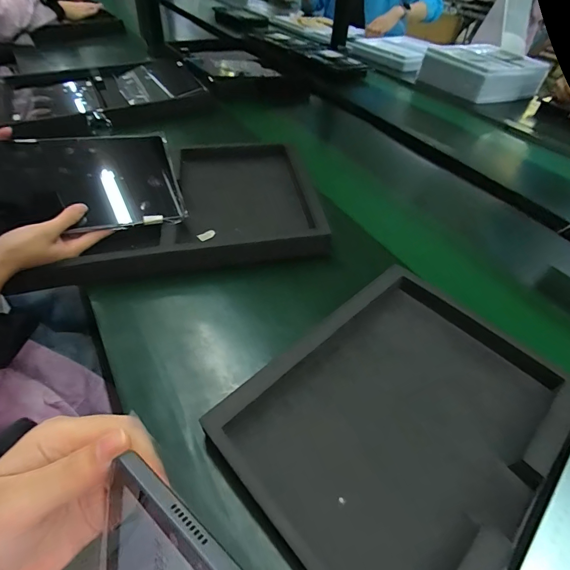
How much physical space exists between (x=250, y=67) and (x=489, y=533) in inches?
48.17

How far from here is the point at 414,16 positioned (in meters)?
1.47

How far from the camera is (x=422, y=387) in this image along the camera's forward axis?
0.36m

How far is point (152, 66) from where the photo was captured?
0.90m

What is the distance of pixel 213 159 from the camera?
2.120 feet

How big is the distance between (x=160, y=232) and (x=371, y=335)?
30.6cm

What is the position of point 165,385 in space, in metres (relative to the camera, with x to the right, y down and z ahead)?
(-0.124, 0.104, 0.365)

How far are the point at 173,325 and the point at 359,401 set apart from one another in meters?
0.23

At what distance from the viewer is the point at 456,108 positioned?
3.648ft

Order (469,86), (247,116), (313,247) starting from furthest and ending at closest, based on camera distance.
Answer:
(469,86), (247,116), (313,247)

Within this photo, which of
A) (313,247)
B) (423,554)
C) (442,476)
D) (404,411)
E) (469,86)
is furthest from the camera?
(469,86)

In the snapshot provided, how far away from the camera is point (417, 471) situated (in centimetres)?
31.5

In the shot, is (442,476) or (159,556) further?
(442,476)

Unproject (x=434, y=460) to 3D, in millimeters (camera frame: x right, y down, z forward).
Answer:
(136, 160, 321)

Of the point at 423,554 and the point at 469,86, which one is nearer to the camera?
the point at 423,554

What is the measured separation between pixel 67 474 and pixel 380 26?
1828 millimetres

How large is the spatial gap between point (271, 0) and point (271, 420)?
253.9 centimetres

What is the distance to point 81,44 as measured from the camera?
1069mm

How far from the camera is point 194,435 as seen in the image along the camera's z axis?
0.33 meters

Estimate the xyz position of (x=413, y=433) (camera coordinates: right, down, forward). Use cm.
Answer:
(12.4, 14.3, 33.9)

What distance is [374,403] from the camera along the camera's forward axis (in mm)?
357

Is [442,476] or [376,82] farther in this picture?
[376,82]

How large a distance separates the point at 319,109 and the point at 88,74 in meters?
0.59
